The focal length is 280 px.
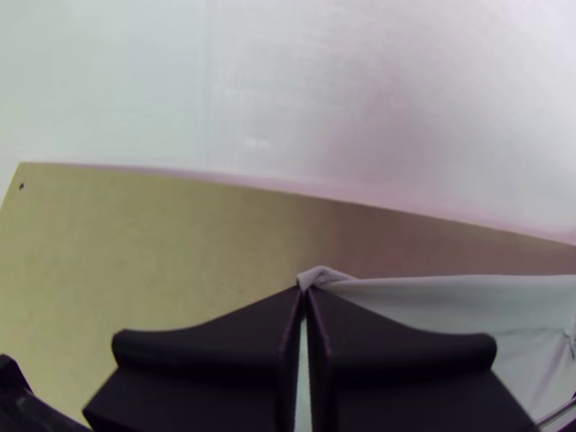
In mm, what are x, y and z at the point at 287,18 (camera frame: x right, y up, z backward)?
(-2, 99, -113)

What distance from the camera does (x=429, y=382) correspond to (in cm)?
3.7

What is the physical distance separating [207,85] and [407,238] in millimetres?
206

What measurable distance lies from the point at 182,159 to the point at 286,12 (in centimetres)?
14.4

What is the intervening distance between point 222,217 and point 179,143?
2.62 inches

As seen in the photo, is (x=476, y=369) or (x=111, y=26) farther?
(x=111, y=26)

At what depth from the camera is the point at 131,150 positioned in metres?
0.200

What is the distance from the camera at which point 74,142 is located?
181mm

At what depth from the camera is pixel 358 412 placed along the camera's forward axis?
0.033 m

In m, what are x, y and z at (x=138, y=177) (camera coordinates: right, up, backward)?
(-0.125, 0.033, -0.207)

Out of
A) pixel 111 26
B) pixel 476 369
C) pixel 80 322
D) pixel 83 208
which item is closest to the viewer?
pixel 476 369

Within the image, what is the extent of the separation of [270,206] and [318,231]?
0.044 meters

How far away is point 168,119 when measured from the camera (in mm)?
174

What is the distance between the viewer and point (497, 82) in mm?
127

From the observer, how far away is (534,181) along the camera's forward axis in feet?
0.707

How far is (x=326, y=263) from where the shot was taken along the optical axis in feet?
0.687

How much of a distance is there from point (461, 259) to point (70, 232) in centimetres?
36.1

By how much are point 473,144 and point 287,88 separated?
6.10 inches

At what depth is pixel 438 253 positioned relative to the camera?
0.237 meters

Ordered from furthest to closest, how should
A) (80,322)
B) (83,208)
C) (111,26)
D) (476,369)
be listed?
(83,208)
(80,322)
(111,26)
(476,369)

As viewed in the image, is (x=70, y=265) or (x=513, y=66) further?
(x=70, y=265)

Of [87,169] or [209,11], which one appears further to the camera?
[87,169]

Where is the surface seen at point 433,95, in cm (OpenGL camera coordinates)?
(9.3, 7.9, -14.9)
